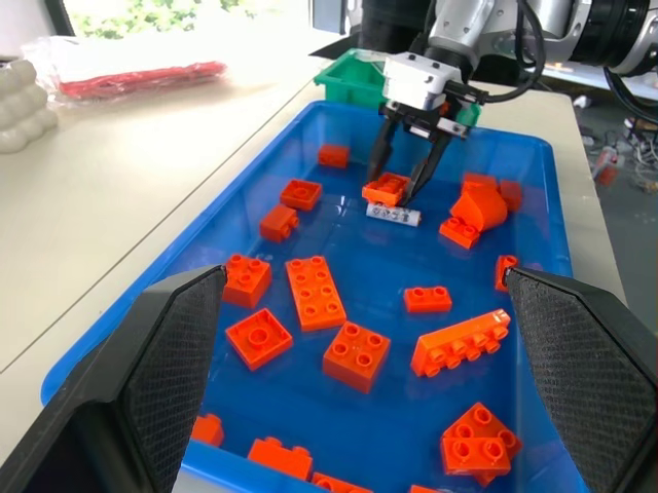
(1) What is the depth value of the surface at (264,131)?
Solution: roughly 48.1 centimetres
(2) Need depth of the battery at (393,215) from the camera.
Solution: roughly 33.7 centimetres
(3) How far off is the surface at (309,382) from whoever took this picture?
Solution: roughly 22.9 centimetres
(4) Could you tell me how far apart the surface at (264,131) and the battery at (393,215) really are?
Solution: roughly 22.5 centimetres
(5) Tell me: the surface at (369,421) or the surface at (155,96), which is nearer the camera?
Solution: the surface at (369,421)
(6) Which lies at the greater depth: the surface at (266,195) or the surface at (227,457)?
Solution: the surface at (266,195)
